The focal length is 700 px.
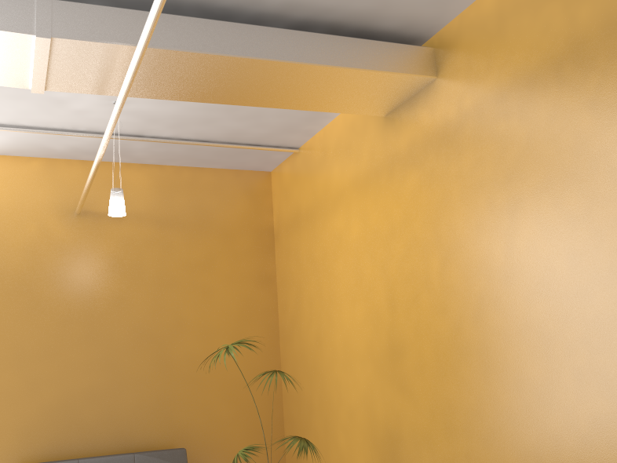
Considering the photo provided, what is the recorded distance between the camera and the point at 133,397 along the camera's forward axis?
8.87m

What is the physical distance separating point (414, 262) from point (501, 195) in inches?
55.0

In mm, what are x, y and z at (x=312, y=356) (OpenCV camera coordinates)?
(45, 1567, 8719)

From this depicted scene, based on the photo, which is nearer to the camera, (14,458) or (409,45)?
(409,45)

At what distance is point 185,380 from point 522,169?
5661 millimetres

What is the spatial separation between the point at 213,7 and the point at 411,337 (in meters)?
3.43

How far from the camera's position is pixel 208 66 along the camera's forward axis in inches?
222

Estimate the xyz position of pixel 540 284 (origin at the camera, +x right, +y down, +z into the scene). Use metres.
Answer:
(1.66, 0.38, 4.96)

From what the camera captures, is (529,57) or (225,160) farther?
(225,160)

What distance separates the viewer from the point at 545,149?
4.93m

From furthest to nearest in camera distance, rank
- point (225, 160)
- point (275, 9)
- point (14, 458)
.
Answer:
point (225, 160) > point (14, 458) > point (275, 9)

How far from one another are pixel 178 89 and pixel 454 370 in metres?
3.39

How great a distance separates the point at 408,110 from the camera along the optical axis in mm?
6697

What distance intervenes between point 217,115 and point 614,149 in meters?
4.73

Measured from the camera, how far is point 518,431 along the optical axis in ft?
16.9

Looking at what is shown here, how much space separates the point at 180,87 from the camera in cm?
601

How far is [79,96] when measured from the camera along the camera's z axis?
23.7 ft

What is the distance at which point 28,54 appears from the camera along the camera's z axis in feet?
17.1

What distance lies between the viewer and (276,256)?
9.97 m

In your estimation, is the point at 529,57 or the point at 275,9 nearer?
the point at 529,57

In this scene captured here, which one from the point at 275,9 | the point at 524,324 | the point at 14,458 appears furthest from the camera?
the point at 14,458

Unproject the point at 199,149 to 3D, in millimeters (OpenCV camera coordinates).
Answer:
(-1413, -1068, 9087)

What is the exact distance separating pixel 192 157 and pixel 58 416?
3.66 meters
